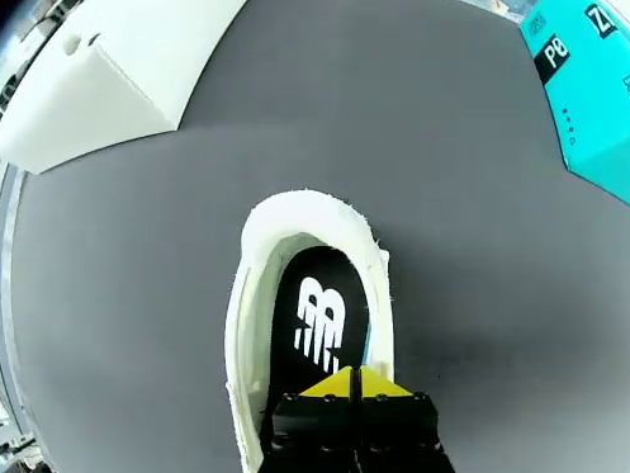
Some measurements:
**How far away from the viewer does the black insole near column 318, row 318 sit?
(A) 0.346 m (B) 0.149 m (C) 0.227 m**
B

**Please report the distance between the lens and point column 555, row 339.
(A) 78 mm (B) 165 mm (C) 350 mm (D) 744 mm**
B

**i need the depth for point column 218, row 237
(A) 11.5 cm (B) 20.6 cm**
B

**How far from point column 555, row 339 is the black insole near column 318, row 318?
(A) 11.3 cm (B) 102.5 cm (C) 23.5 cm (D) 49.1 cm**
C

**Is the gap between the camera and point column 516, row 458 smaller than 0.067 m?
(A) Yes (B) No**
B

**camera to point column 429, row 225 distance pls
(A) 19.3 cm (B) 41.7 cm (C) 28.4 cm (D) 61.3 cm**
A

